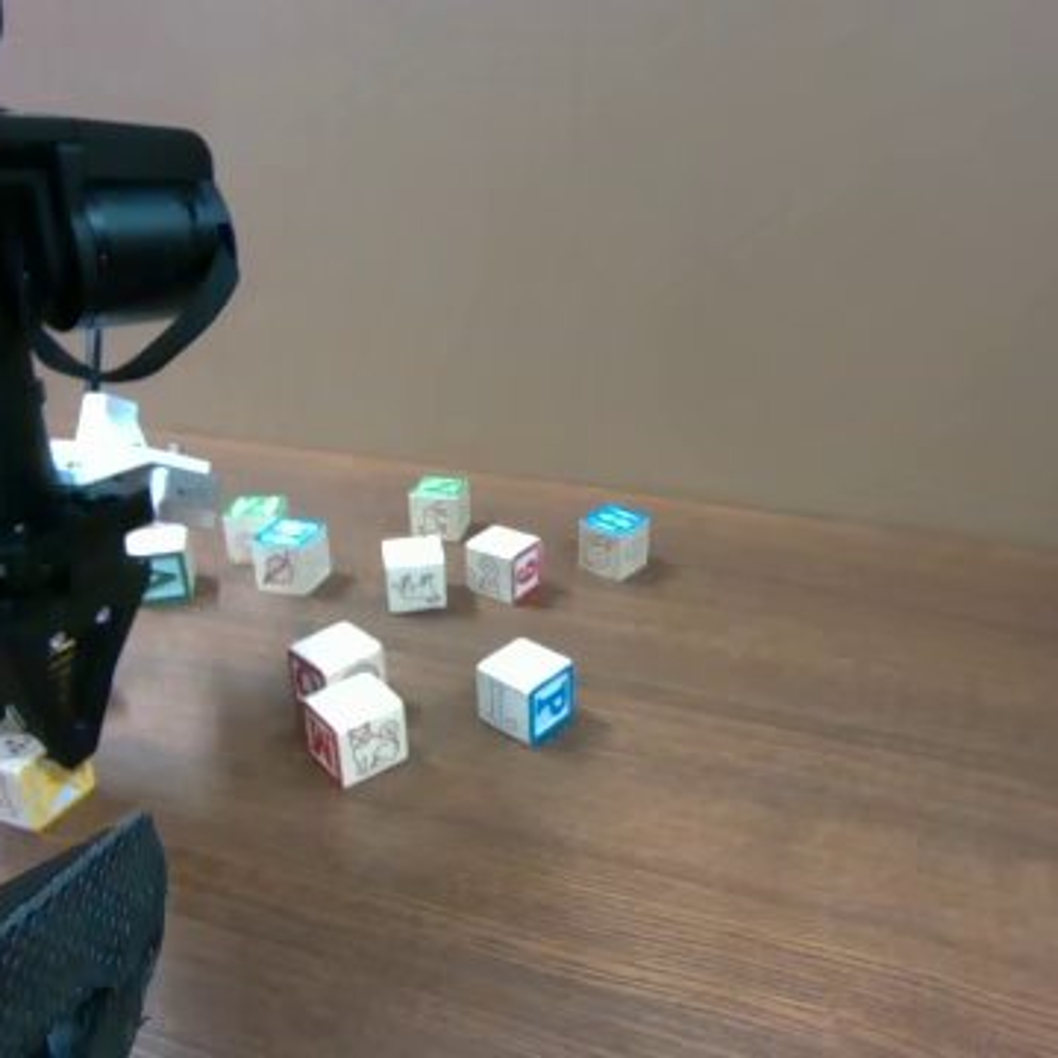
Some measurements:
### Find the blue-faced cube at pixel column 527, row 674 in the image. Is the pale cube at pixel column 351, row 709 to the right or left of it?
left

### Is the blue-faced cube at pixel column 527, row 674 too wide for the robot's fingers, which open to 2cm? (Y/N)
Y

